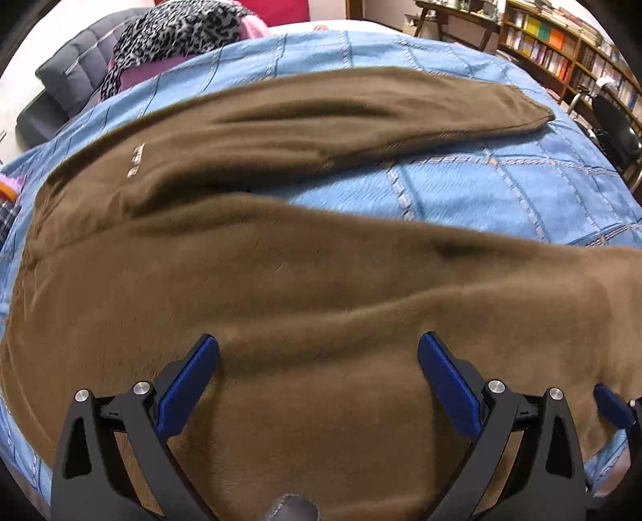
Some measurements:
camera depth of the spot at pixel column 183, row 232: 162 mm.
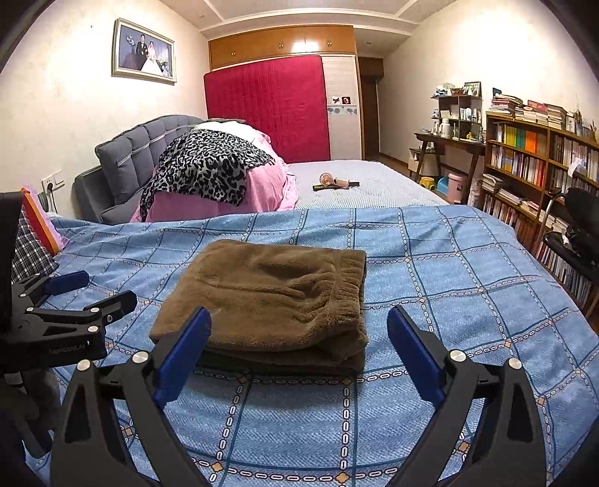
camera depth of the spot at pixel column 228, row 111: 3035 mm.
